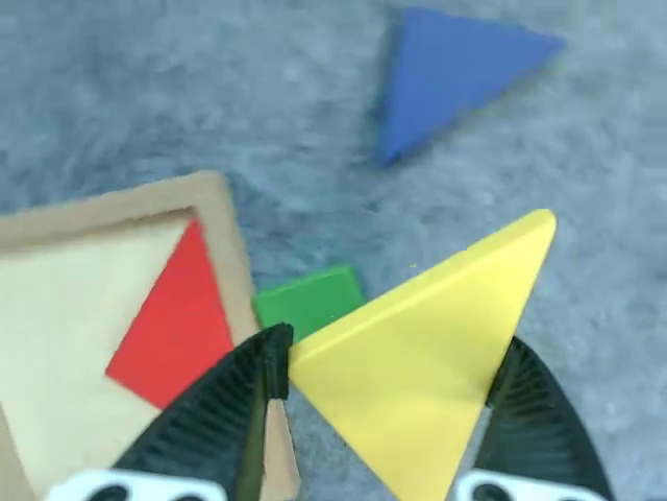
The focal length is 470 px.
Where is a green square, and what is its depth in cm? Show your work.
Location: (316, 300)
Endpoints: (259, 323), (360, 289)
Size in pixels = √((360 − 259)² + (323 − 289)²) = 107 px
Physical size ≈ 3.6 cm
Depth = focal length × physical size ÷ size in pixels = 470 × 3.6 ÷ 107 = 15.8 cm
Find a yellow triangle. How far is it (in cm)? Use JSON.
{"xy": [399, 373], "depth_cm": 11.3}
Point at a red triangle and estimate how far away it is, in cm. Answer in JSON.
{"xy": [177, 338], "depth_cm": 16.1}
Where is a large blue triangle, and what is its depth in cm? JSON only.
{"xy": [454, 63], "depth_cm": 13.6}
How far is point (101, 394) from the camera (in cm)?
17.7
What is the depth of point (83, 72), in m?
0.16
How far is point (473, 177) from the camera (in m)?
0.15
